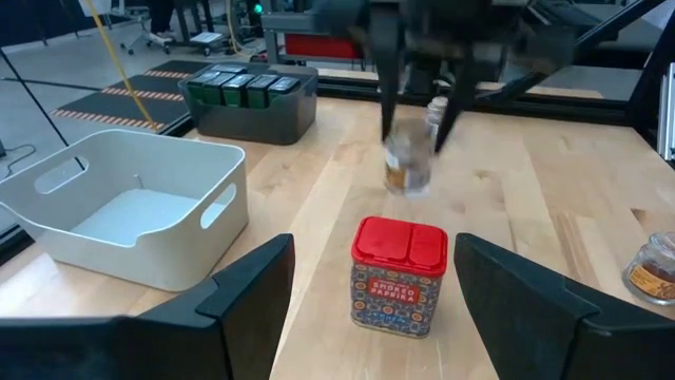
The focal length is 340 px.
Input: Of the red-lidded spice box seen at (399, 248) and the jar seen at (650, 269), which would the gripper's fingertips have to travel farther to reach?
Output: the jar
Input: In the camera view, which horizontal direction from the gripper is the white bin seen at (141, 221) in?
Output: left
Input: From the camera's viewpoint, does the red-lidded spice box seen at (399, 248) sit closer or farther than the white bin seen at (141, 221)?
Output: closer
